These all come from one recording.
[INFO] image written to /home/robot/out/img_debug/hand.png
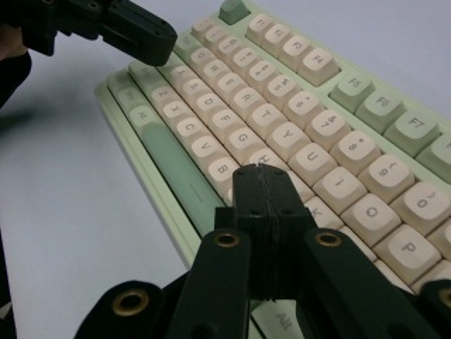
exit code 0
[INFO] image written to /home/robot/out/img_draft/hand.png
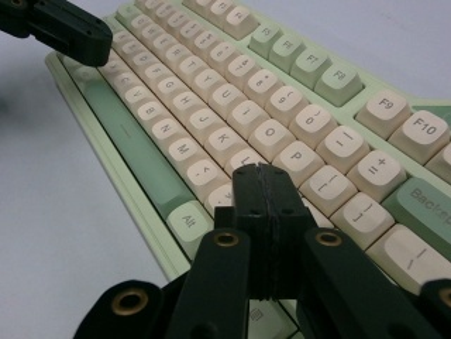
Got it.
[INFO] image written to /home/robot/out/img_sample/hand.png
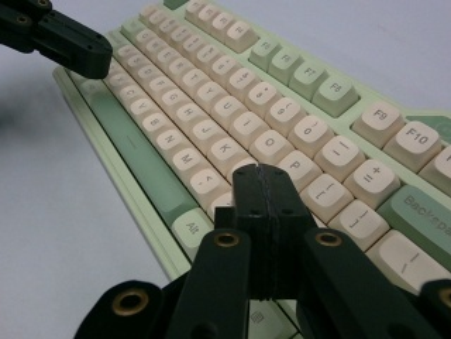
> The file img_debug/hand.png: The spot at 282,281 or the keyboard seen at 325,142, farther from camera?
The keyboard seen at 325,142
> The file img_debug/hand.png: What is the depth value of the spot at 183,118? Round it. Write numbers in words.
Eighteen centimetres
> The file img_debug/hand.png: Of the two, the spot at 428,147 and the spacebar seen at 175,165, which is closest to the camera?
The spot at 428,147
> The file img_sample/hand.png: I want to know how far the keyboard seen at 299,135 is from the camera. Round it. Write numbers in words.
Fifteen centimetres
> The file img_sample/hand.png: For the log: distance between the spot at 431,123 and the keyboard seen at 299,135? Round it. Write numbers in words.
Six centimetres
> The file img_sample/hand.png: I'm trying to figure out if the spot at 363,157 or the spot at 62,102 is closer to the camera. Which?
The spot at 363,157
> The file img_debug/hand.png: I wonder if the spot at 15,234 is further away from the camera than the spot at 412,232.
Yes
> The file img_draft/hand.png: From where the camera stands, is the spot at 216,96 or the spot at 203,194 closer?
The spot at 203,194
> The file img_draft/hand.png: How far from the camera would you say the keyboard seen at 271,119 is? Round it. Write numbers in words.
Fifteen centimetres
